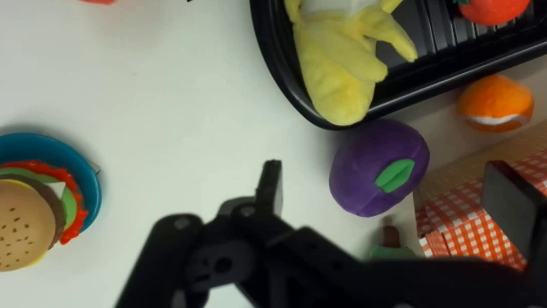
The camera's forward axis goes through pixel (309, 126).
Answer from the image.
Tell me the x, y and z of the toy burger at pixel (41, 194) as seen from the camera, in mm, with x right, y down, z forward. (-194, 49, 271)
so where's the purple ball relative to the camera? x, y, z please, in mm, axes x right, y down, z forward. (58, 13, 273)
